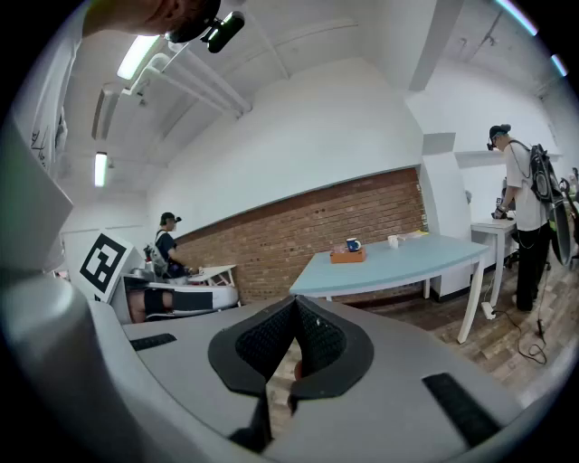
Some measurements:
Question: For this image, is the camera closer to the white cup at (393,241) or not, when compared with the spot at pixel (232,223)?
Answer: yes

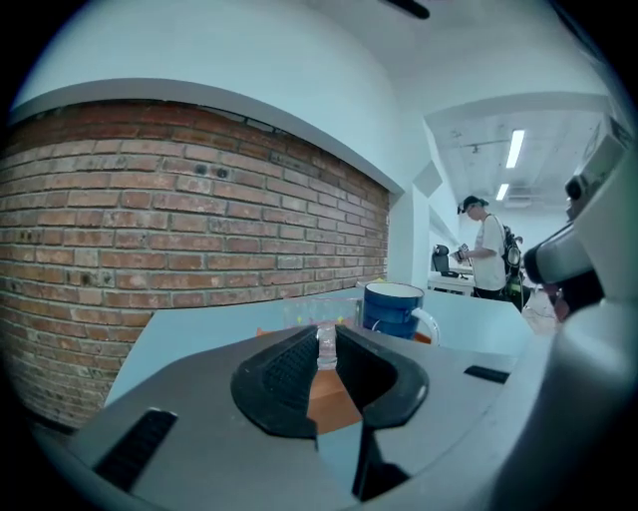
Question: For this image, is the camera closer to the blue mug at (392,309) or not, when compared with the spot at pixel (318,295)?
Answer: yes

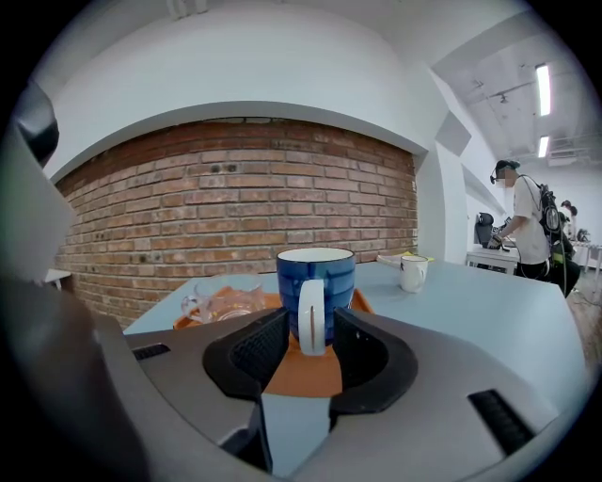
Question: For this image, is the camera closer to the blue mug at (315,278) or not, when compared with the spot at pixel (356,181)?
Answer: yes

